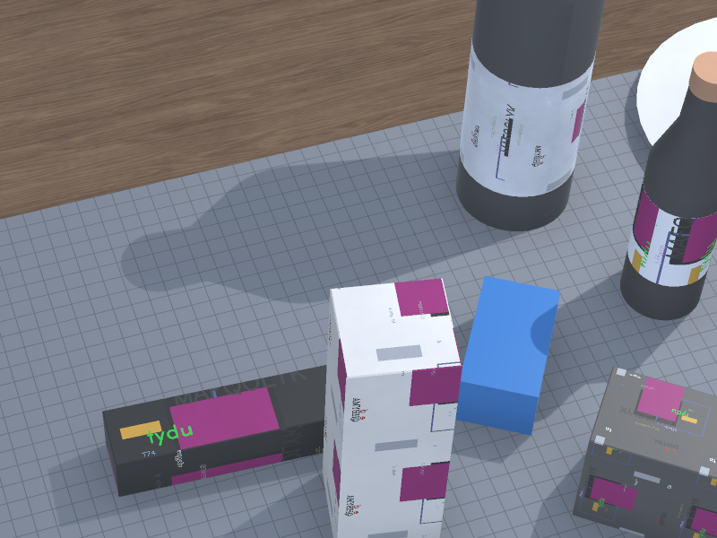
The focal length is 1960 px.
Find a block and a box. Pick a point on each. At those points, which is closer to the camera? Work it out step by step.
Block: at (507, 355), depth ≈ 135.0 cm
Box: at (389, 409), depth ≈ 117.2 cm
Depths: 117.2 < 135.0
Closer to the camera: box
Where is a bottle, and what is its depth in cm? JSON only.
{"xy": [677, 207], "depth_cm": 133.8}
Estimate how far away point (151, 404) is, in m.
1.320
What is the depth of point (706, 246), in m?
1.376
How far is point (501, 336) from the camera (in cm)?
136.0
